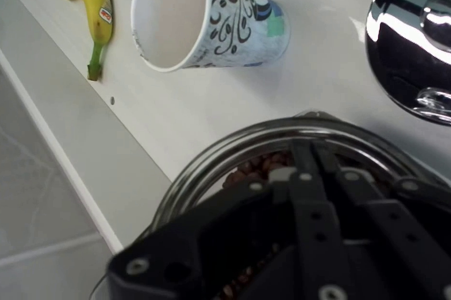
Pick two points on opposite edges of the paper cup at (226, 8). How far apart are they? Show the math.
Physical span ~ 12.3 cm
Endpoints: (131, 15), (278, 5)
Apparent span = sqrt((278 - 131)**2 + (15 - 5)**2) = 147 px
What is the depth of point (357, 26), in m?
0.282
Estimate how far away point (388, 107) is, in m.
0.269
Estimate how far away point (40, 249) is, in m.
0.321
